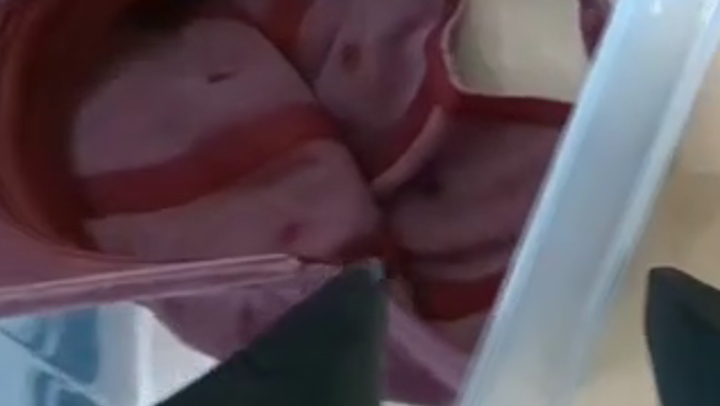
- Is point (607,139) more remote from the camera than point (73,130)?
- no
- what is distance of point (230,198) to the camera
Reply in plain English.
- The depth of point (230,198) is 230 mm.
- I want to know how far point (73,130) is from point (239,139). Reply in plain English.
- Going straight from point (73,130) to point (239,139) covers 49 mm.
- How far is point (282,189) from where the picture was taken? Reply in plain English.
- Point (282,189) is at a depth of 230 mm.
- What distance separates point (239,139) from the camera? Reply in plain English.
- From the lens, point (239,139) is about 239 mm away.
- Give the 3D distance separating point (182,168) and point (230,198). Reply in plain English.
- The vector from point (182,168) to point (230,198) has a length of 19 mm.
